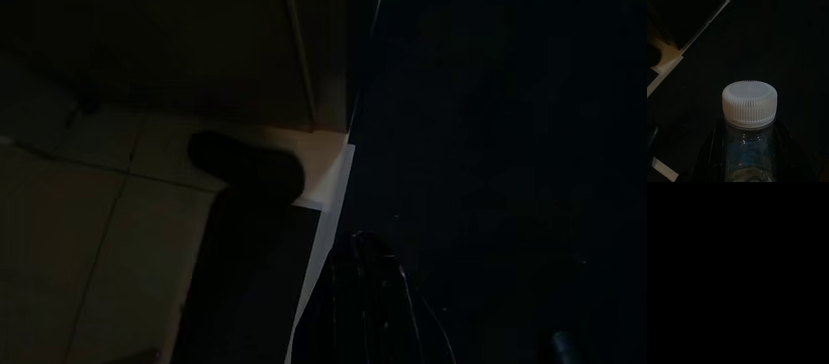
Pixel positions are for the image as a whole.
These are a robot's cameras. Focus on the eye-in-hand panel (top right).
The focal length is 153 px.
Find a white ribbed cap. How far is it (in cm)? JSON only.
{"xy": [749, 103], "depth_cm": 6.8}
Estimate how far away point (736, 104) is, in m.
0.070
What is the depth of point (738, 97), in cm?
7.0
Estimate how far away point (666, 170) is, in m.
0.508
